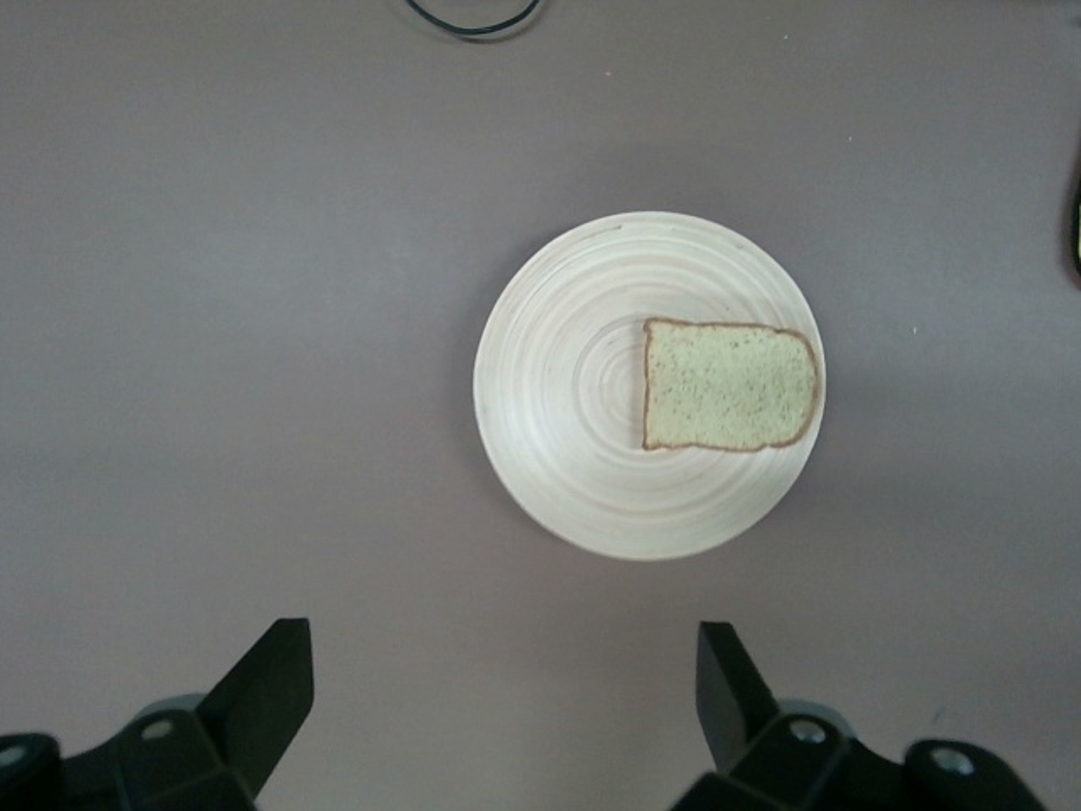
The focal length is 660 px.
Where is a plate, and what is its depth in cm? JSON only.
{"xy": [561, 353], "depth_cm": 58.5}
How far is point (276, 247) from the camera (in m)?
0.59
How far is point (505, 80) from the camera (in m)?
0.57
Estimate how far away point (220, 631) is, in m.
0.65
